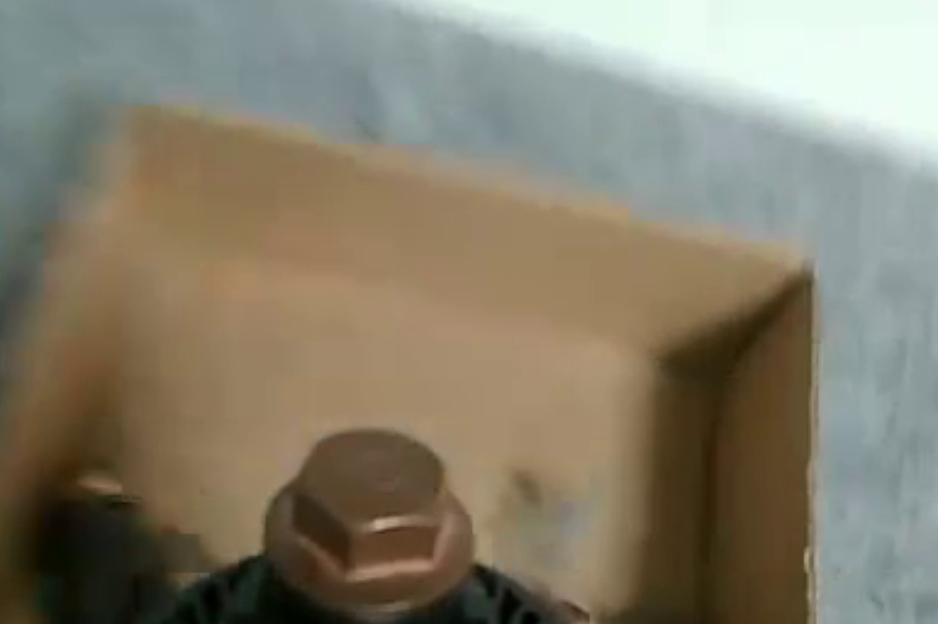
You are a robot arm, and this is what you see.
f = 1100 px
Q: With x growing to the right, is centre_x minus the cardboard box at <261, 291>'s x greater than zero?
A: yes
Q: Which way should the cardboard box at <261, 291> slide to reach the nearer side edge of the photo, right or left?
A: left
